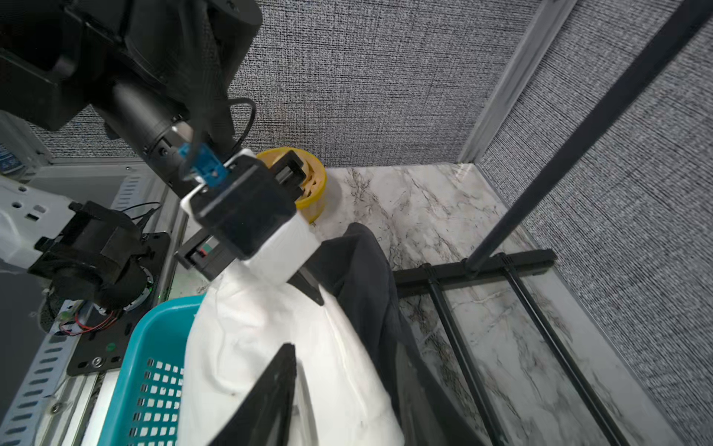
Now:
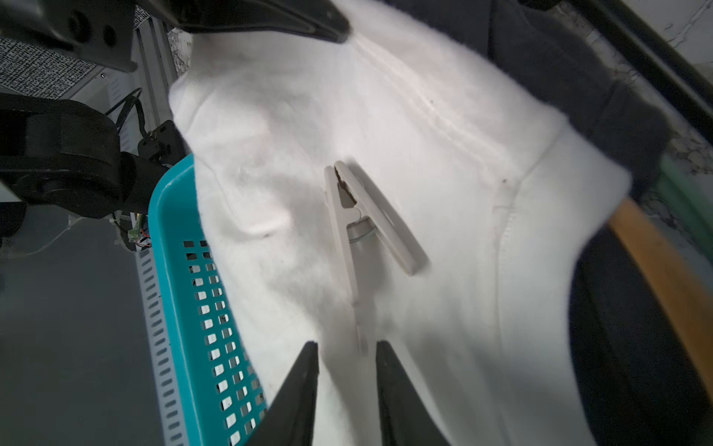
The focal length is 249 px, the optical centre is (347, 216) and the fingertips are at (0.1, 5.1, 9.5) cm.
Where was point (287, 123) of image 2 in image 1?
[275, 326]
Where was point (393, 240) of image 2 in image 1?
[305, 424]
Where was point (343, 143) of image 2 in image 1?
[303, 349]
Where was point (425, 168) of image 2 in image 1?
[332, 391]
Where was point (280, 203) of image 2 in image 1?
[250, 374]
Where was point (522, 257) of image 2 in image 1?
out of view
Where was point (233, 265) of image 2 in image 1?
[200, 406]
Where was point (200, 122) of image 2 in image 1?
[230, 302]
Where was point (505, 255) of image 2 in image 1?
out of view
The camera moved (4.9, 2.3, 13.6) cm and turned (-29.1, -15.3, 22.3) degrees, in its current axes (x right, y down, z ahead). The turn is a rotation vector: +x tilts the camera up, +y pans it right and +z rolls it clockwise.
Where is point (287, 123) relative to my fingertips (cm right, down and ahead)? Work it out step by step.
Same point in image 1: (275, 326)
Lens distortion: small
Without the rotation = (275, 326) rotated by (29.1, 15.3, -22.3) degrees = (365, 199)
Disparity in x = 365 − 287 = 78 px
Pixels from centre = 365 − 347 = 18 px
Depth = (focal length × move right − pixels from centre × move ahead) / disparity = (249 × 4.9 − 18 × 13.6) / 78 = (1220.1 − 244.8) / 78 = 975.3 / 78 = 12.5 cm
Right of the camera ≈ -3.0 cm
Down from the camera ≈ -4.3 cm
Offset = (right, down, depth) − fingertips = (-3.0, -4.3, 12.5) − (0.1, 5.1, 9.5) = (-3.1, -9.4, 3.0) cm
Between the fingers? no
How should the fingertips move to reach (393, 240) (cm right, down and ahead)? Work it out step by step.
Same point in image 1: (305, 424)
Lens distortion: small, but non-square pixels can throw off triangulation
Depth ≈ 11.0 cm
Right of the camera = (x − centre x) × depth / focal length = (393 − 347) × 11.0 / 249 = 2.0 cm
Down from the camera = (y − centre y) × depth / focal length = (240 − 216) × 11.0 / 249 = 1.1 cm
Offset = (right, down, depth) − fingertips = (2.0, 1.1, 11.0) − (0.1, 5.1, 9.5) = (1.9, -4.0, 1.5) cm
Between the fingers? no
